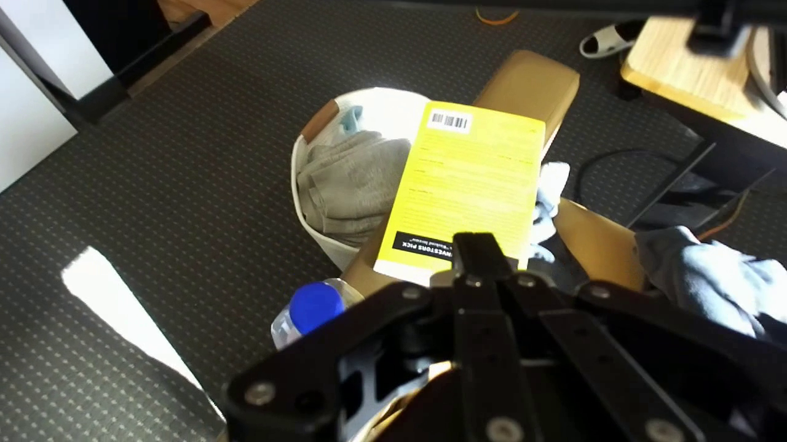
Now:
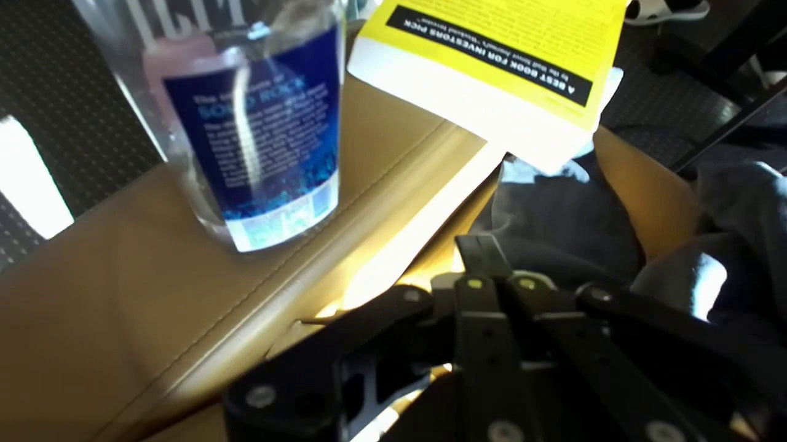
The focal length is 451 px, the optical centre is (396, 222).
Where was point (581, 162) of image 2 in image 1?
[546, 246]
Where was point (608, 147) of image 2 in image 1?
[570, 221]
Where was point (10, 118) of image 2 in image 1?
[91, 250]
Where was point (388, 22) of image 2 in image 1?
[393, 245]
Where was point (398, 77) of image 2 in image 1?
[404, 273]
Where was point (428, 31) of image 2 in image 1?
[417, 247]
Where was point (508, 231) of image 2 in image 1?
hidden
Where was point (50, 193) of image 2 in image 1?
[135, 308]
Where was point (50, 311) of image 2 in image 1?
out of view
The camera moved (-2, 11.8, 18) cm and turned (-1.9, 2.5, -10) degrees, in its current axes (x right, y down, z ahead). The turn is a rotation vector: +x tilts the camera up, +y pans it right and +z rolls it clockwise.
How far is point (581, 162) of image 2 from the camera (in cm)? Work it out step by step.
Same point in image 1: (546, 246)
Lens distortion: small
With the camera's turn undone = (546, 246) rotated by (1.9, -2.5, 10) degrees = (519, 254)
Shift in y = 254 − 162 = 92 px
Pixels from centre = 254 − 222 = 32 px
Depth = (focal length × move down − pixels from centre × move ahead) ÷ shift = (451 × 11.8 − 32 × 18) ÷ 92 = (5321.8 − 576) ÷ 92 = 4745.8 ÷ 92 = 51.6 cm
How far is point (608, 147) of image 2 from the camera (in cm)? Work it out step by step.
Same point in image 1: (570, 221)
Lens distortion: small
With the camera's turn undone = (570, 221) rotated by (1.9, -2.5, 10) degrees = (547, 234)
Shift in y = 234 − 147 = 87 px
Pixels from centre = 234 − 222 = 12 px
Depth = (focal length × move down − pixels from centre × move ahead) ÷ shift = (451 × 11.8 − 12 × 18) ÷ 87 = (5321.8 − 216) ÷ 87 = 5105.8 ÷ 87 = 58.7 cm
